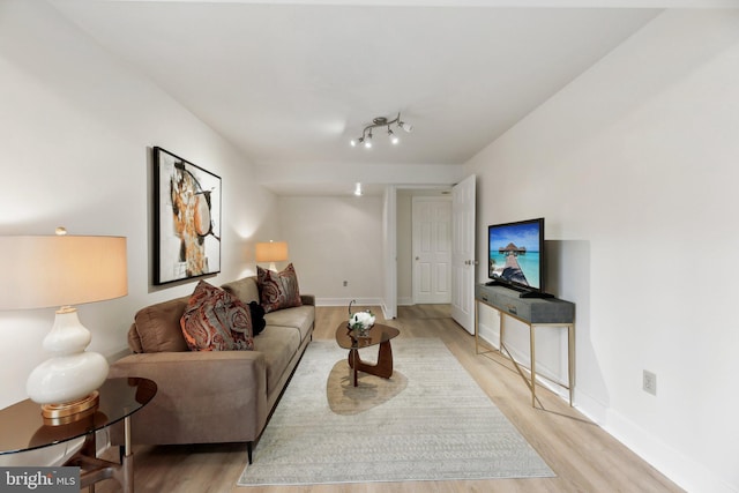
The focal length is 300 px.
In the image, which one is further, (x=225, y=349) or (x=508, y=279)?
(x=508, y=279)

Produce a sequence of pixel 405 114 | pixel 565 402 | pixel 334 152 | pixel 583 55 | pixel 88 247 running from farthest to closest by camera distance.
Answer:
pixel 334 152 > pixel 405 114 > pixel 565 402 > pixel 583 55 > pixel 88 247

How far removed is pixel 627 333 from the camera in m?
1.84

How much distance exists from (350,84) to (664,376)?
104 inches

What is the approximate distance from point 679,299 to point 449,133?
2391mm

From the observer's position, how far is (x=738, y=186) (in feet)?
4.31

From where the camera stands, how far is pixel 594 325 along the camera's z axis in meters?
2.09

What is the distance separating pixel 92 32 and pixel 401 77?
6.00 feet

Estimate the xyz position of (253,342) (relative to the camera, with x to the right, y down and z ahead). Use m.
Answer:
(-0.82, 0.68, 2.15)

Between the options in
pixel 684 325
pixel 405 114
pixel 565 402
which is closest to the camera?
pixel 684 325

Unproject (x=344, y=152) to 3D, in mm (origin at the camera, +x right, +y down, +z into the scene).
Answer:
(-326, -1229, 3977)

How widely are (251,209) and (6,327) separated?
3027 millimetres

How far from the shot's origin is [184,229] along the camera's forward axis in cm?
255

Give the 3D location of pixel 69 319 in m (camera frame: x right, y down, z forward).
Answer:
(-1.20, 0.29, 1.21)

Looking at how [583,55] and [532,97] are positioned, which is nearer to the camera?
[583,55]

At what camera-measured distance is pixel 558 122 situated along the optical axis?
2.42 metres

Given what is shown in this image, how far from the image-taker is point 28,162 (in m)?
1.40

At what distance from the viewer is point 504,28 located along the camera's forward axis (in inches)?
65.5

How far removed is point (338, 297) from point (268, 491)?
4.32 metres

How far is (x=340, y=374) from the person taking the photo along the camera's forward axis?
9.15 ft

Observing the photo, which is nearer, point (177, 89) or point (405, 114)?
point (177, 89)

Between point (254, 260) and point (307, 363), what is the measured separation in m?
1.87

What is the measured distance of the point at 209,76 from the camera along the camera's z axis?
215 cm
